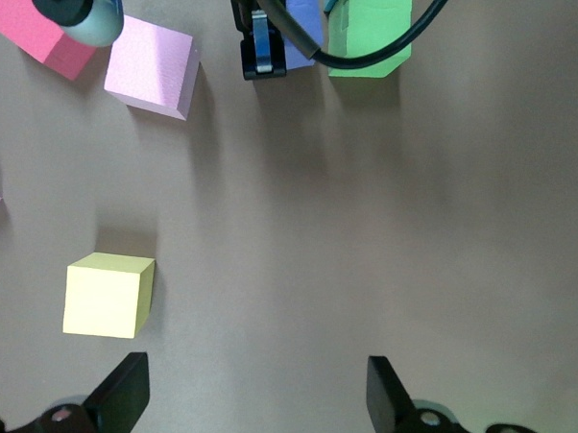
Is the green block near [363, 26] or the cube near [108, 285] nearer my end effector?
Answer:
cube
